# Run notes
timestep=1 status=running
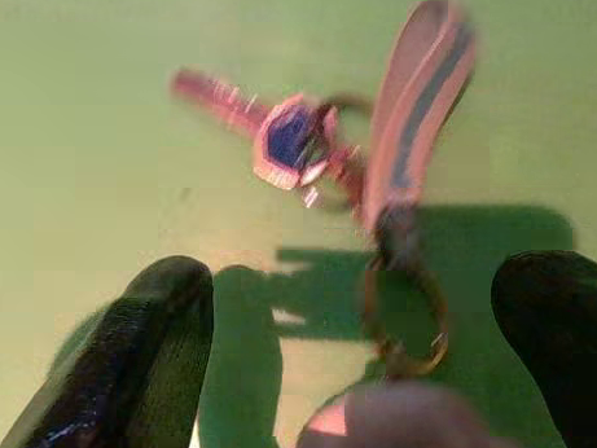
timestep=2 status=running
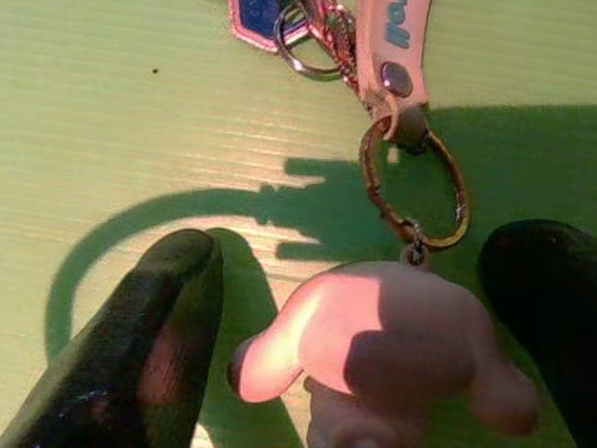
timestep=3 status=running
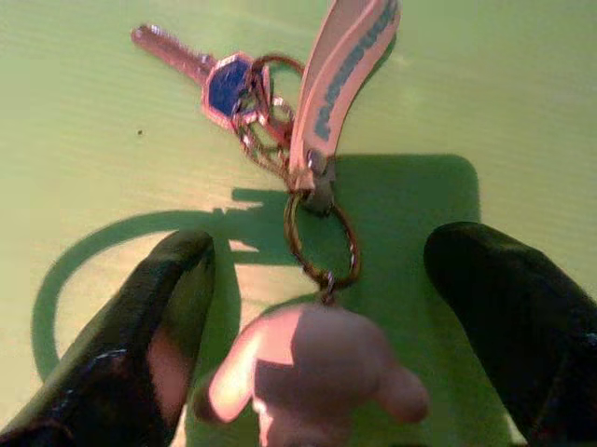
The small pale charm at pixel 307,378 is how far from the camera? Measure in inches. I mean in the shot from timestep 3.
3.1 inches.
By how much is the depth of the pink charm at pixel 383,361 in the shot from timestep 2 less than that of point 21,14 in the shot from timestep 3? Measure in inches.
1.3 inches.
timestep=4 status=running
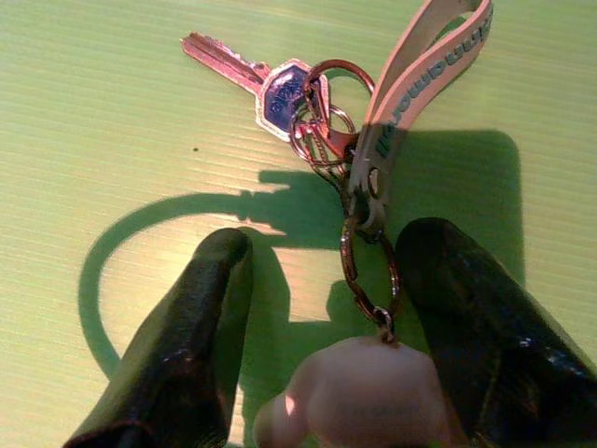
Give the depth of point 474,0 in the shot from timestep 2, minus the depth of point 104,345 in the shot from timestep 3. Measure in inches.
1.9 inches.
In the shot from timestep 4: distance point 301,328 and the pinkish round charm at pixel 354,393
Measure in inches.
1.0 inches.
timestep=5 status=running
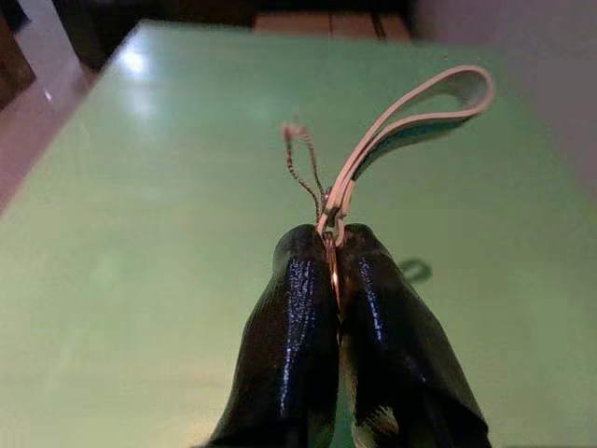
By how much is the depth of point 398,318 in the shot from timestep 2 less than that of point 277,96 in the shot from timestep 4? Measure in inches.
0.9 inches.
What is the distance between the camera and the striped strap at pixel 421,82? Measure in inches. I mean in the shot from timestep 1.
4.6 inches.
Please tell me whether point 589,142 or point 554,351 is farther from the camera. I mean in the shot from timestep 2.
Point 589,142.
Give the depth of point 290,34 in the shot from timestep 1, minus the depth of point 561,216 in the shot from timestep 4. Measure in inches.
1.0 inches.
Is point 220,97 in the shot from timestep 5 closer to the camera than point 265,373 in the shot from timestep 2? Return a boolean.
False
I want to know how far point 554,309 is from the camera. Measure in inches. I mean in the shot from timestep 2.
3.1 inches.
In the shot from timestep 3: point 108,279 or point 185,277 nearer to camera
Point 185,277.
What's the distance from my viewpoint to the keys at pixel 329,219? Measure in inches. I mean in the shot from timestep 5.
3.7 inches.
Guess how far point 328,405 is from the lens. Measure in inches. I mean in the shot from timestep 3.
3.1 inches.
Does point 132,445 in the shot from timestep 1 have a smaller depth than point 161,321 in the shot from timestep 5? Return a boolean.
True
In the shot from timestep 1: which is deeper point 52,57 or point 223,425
Point 52,57.
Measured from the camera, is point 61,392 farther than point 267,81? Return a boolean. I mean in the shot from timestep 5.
False
